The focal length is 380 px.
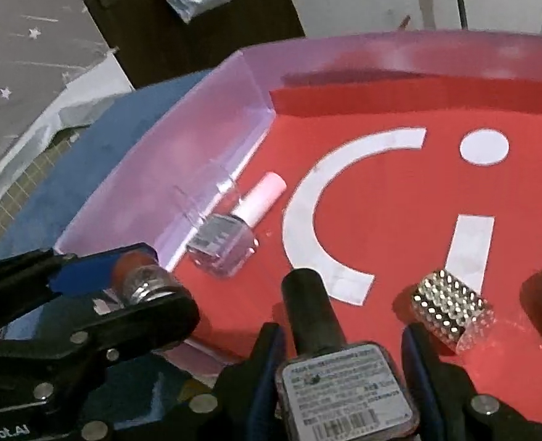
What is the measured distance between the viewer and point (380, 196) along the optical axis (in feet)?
0.730

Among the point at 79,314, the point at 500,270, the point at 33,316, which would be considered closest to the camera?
the point at 500,270

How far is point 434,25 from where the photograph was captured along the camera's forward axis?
114.8 cm

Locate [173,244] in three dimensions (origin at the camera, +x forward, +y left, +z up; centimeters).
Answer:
(27.6, 7.3, -1.7)

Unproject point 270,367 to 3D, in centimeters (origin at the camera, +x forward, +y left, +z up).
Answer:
(9.7, 0.1, -4.0)

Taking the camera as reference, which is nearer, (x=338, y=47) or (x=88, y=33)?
(x=338, y=47)

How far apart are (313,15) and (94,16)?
93.4cm

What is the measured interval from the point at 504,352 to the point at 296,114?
0.812 ft

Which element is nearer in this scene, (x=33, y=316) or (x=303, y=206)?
(x=303, y=206)

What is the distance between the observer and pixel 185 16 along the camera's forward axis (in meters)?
0.932

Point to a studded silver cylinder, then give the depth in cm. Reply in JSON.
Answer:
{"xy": [452, 312], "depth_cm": 13.4}

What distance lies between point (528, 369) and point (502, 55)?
0.608 feet

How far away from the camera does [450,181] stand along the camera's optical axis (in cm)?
20.6

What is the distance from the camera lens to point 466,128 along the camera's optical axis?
0.224 meters

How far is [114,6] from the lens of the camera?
81.1 centimetres

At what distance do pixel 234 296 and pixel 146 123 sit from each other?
1.123 feet

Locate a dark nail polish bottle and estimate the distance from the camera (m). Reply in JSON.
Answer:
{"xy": [341, 390], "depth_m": 0.090}

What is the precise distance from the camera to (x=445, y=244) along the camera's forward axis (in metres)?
0.181

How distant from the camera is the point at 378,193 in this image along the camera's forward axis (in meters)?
0.225
